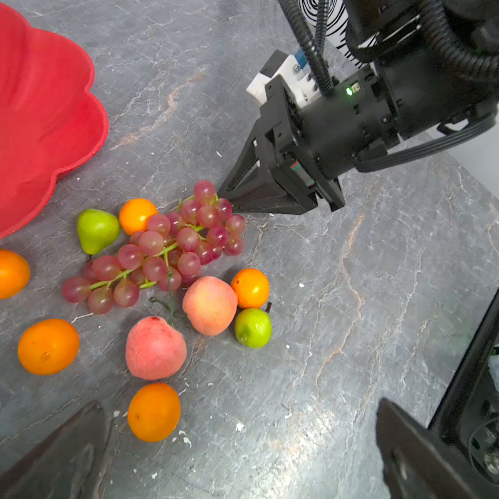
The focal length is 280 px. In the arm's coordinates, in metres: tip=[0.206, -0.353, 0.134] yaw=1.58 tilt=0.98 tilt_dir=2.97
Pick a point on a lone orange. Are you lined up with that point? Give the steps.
Lone orange: at (154, 413)
Where the gripper would land if it went straight down: (193, 413)
Error right in the image ≈ -0.027 m
Error up in the image ≈ 0.000 m
Image right, in the arm's axes = (cos(yaw), sin(yaw)) = (cos(1.58), sin(1.58)) = (-0.009, 1.000)
Image up, in the arm's axes = (-sin(yaw), cos(yaw)) = (-1.000, -0.009)
Move = error right × image right + error up × image up = -0.027 × (-0.009, 1.000) + 0.000 × (-1.000, -0.009) = (0.000, -0.027) m
New position = tip + move = (0.206, -0.353) + (0.000, -0.027) = (0.206, -0.380) m
Length of the move = √(0.000² + (-0.027)²) = 0.027 m
Lined up (within 0.02 m)? 0.027 ≥ 0.02, so no
